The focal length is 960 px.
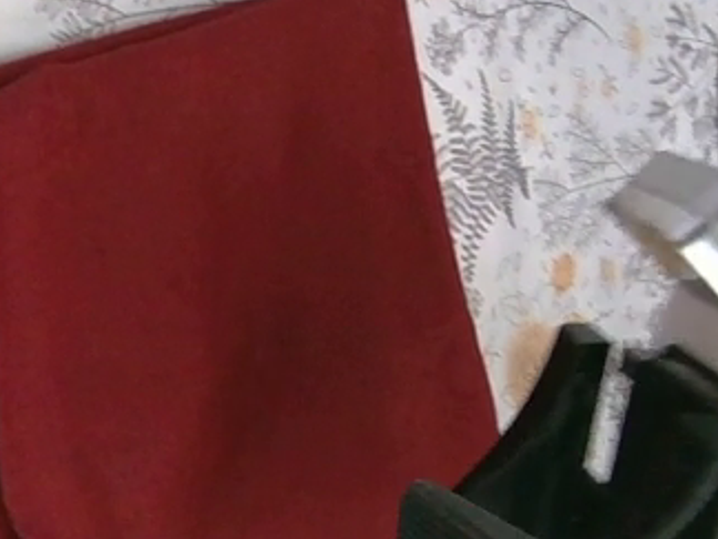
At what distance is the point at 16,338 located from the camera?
0.933ft

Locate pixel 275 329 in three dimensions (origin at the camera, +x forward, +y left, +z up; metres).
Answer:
(0.374, 0.033, -0.023)

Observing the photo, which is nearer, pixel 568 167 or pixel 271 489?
pixel 271 489

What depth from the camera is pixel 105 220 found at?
315 millimetres

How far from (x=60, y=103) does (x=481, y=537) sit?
22.1 cm

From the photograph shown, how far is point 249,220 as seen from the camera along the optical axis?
361 millimetres

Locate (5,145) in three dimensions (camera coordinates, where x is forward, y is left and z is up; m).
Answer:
(0.273, 0.104, 0.038)

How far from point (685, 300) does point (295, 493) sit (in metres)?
0.163

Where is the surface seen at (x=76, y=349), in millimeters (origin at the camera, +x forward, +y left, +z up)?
(306, 94, -26)

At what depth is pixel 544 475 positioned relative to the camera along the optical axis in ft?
1.063

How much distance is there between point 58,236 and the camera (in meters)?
0.301

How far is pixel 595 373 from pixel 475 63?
20.5 cm

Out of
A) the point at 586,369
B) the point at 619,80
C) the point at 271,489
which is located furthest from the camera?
the point at 619,80

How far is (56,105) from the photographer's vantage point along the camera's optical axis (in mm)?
291

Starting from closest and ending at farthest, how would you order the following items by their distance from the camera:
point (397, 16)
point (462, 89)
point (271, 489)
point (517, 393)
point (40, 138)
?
point (40, 138), point (271, 489), point (397, 16), point (462, 89), point (517, 393)

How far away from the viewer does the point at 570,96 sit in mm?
543

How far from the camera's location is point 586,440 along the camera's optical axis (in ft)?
1.067

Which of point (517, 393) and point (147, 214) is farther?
point (517, 393)

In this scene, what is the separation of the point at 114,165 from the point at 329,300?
11.9cm

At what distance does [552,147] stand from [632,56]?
0.097 metres

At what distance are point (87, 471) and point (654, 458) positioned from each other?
17.3 cm

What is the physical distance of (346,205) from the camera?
406mm
